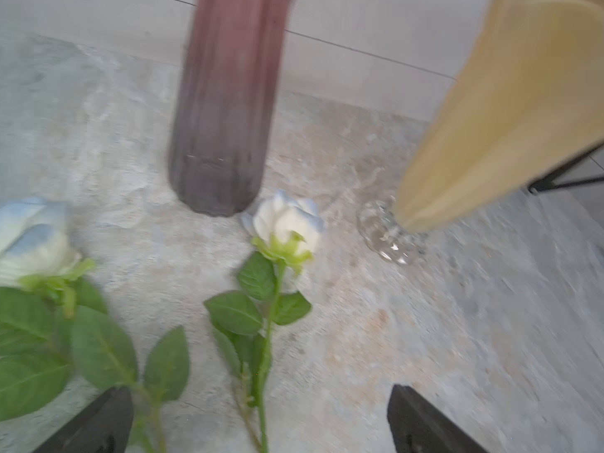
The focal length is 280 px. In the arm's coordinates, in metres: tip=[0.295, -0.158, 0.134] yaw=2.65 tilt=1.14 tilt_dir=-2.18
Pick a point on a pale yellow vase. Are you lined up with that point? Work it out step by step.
Pale yellow vase: at (564, 78)
Going straight down, the gripper lands at: (214, 428)
Offset right in the image ≈ 0.157 m
Offset up in the image ≈ 0.147 m
Image right, in the arm's axes = (cos(yaw), sin(yaw)) = (cos(2.65), sin(2.65)) = (-0.882, 0.472)
Image up, in the arm's axes = (-sin(yaw), cos(yaw)) = (-0.472, -0.882)
Move = offset right × image right + offset up × image up = 0.157 × (-0.882, 0.472) + 0.147 × (-0.472, -0.882) = (-0.208, -0.056) m
Goal = tip + move = (0.295, -0.158) + (-0.208, -0.056) = (0.087, -0.214) m
Distance to move = √((-0.208)² + (-0.056)²) = 0.215 m
Lined up (within 0.02 m)? 0.215 ≥ 0.02, so no
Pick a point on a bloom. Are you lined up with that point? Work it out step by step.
Bloom: at (14, 243)
Going straight down, the gripper lands at: (214, 428)
Offset right in the image ≈ -0.140 m
Offset up in the image ≈ 0.084 m
Image right, in the arm's axes = (cos(yaw), sin(yaw)) = (cos(2.65), sin(2.65)) = (-0.882, 0.472)
Image up, in the arm's axes = (-sin(yaw), cos(yaw)) = (-0.472, -0.882)
Move = offset right × image right + offset up × image up = -0.140 × (-0.882, 0.472) + 0.084 × (-0.472, -0.882) = (0.084, -0.140) m
Goal = tip + move = (0.295, -0.158) + (0.084, -0.140) = (0.379, -0.298) m
Distance to move = √(0.084² + (-0.140)²) = 0.163 m
Lined up (within 0.02 m)? 0.163 ≥ 0.02, so no
